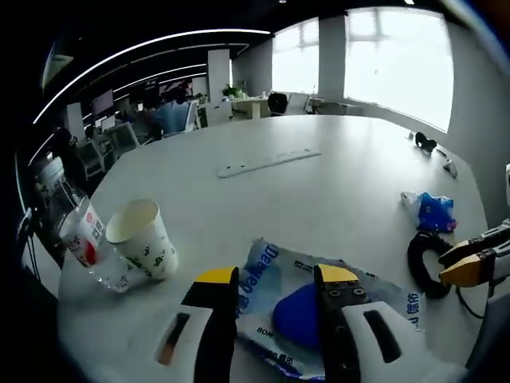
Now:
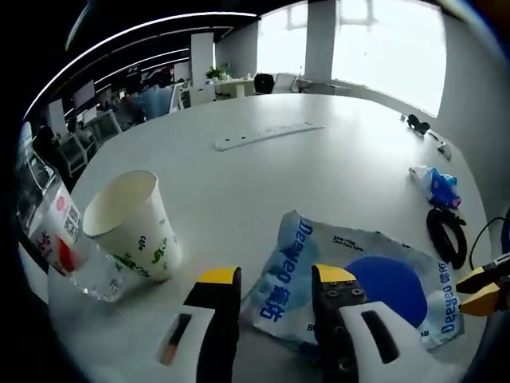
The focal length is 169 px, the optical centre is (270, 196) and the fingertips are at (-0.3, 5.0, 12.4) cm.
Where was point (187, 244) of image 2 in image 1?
[183, 255]
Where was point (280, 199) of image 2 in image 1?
[269, 224]
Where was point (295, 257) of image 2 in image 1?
[258, 274]
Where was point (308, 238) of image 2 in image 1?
[273, 260]
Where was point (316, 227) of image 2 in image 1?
[282, 251]
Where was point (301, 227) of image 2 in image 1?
[267, 251]
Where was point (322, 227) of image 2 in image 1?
[287, 252]
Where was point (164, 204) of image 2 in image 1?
[165, 225]
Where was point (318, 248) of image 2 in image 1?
[280, 269]
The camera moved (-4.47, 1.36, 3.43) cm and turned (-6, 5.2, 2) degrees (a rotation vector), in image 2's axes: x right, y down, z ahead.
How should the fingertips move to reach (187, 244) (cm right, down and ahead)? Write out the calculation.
In image 1: (183, 255)
Lens distortion: too large to triangulate
Depth by eye: about 15.0 cm
Right of the camera: about -8.4 cm
Down from the camera: about 4.8 cm
From the fingertips = (right, down, depth) - fingertips = (-8.4, 4.8, 15.0) - (-0.3, 5.0, 12.4) = (-8.1, -0.2, 2.6) cm
Between the fingers? no
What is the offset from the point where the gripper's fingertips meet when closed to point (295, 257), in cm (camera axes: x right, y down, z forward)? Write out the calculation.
In image 1: (258, 274)
Lens distortion: small
Corrected for the turn = (258, 274) rotated by (6, -5.2, -2) degrees = (246, 255)
Disparity in x = 246 - 295 = -49 px
Pixels from centre = 246 - 270 = -24 px
Depth = (focal length * move right - pixels from centre * move ahead) / disparity = (169 * (-4.47) - (-24) * 3.43) / (-49) = (-755.43 - (-82.32)) / (-49) = -673.11 / (-49) = 13.7 cm
Right of the camera: about 2.1 cm
Down from the camera: about 5.2 cm
From the fingertips = (right, down, depth) - fingertips = (2.1, 5.2, 13.7) - (-0.3, 5.0, 12.4) = (2.4, 0.2, 1.3) cm
Between the fingers? maybe
